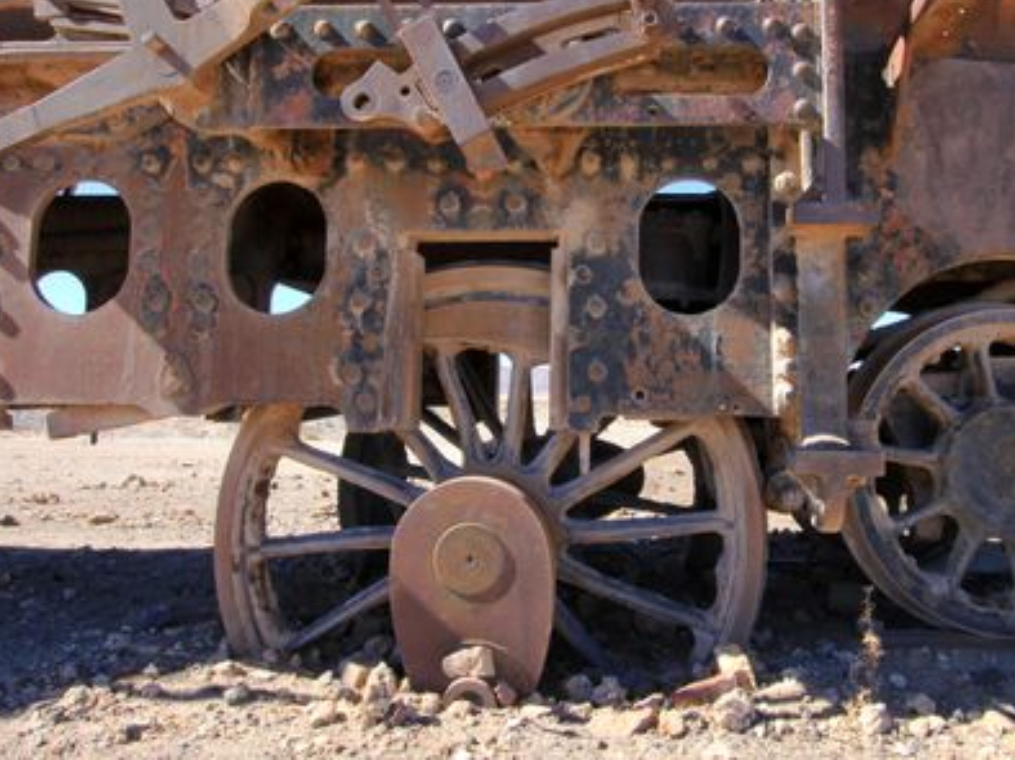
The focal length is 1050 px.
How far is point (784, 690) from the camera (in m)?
3.174
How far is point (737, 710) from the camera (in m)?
3.027
